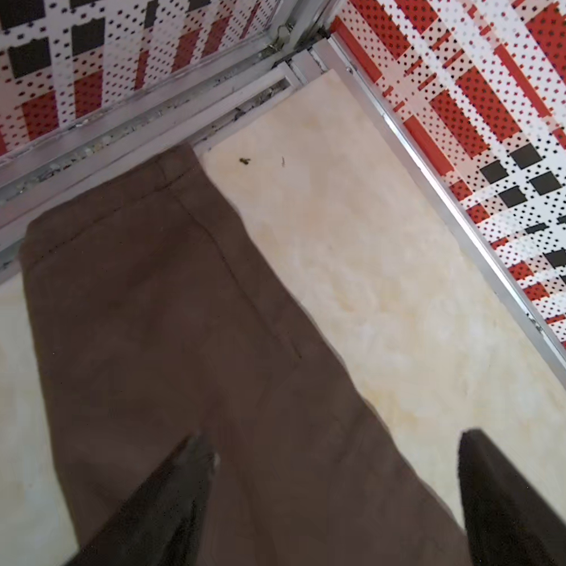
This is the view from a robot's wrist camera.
Q1. how much distance between gripper fingers and the cloth @ (176, 343)
A: 32.1 centimetres
B: 14.9 centimetres
A1. B

